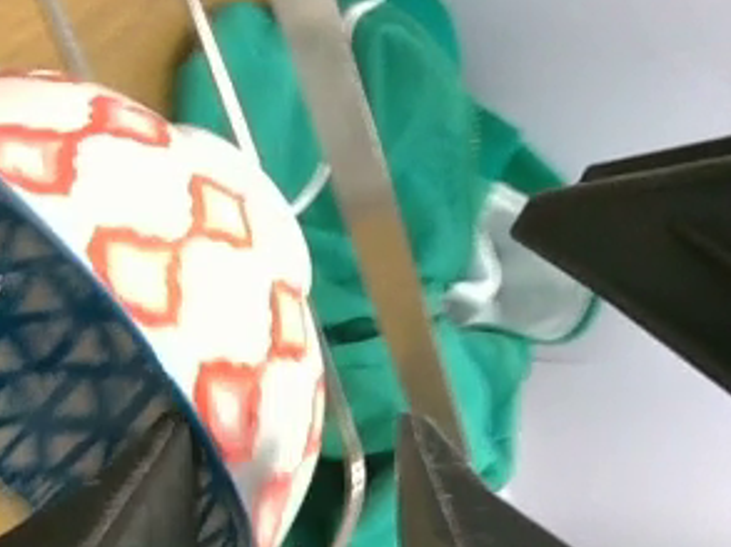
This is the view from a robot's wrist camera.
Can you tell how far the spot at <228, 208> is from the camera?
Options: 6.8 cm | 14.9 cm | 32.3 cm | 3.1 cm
14.9 cm
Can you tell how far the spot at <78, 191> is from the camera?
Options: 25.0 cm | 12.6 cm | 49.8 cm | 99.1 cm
12.6 cm
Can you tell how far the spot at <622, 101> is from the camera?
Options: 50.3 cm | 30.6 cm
50.3 cm
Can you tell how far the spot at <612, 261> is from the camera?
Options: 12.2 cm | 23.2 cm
23.2 cm
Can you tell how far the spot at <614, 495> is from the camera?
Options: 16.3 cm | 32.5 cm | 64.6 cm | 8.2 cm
64.6 cm
